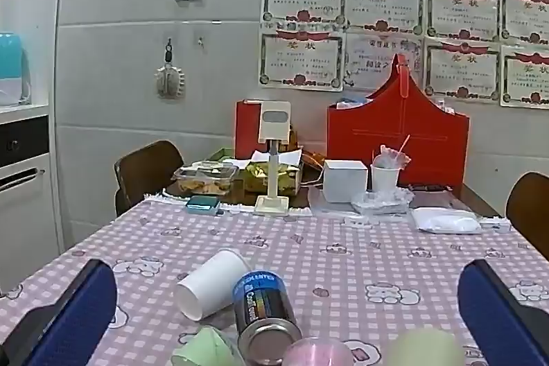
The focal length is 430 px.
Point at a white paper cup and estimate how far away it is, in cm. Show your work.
Pixel: (204, 292)
Endpoints: (198, 266), (227, 305)
Size in pixels = √((227 − 198)² + (305 − 266)²) = 49 px
True size ≈ 5.9 cm
Distance from the camera = focal length × true size ÷ size in pixels = 430 × 5.9 ÷ 49 = 51.8 cm
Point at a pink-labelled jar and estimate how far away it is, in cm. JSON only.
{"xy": [315, 364], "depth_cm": 33.5}
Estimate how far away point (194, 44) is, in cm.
141.0
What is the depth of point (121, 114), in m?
1.482
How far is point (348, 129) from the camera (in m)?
1.187
